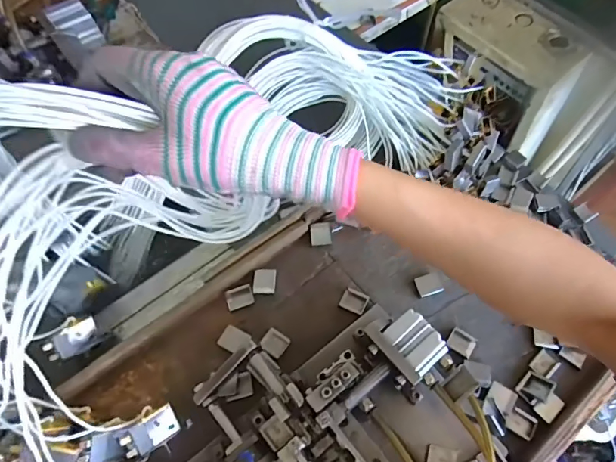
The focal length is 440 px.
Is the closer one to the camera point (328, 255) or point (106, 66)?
point (106, 66)

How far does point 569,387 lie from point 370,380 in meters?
0.24

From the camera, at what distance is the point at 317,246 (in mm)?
596

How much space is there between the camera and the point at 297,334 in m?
0.54

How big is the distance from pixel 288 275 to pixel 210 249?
0.14 metres

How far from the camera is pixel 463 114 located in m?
0.51

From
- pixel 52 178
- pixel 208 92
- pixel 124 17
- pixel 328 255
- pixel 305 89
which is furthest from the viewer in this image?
pixel 124 17

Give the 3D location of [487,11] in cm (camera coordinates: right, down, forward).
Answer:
(38.8, -47.5, 90.6)

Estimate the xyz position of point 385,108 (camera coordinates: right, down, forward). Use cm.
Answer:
(10.3, -16.0, 56.7)

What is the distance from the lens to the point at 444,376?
44.2 centimetres

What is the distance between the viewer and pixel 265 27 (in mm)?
623

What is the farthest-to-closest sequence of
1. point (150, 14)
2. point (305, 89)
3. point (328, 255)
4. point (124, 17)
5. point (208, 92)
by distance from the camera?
point (150, 14), point (124, 17), point (305, 89), point (328, 255), point (208, 92)

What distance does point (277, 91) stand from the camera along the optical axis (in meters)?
0.67

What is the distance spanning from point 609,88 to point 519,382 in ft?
2.33

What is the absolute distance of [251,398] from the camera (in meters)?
0.51

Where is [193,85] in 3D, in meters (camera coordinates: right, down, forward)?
(-0.057, -0.074, 0.237)

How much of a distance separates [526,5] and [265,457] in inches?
38.61

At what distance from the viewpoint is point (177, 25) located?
1.00 m

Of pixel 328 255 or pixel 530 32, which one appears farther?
pixel 530 32

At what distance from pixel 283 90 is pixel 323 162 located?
0.46 m

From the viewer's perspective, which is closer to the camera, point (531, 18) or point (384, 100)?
point (384, 100)

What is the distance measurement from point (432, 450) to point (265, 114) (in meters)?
0.39

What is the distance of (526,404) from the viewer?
1.556ft
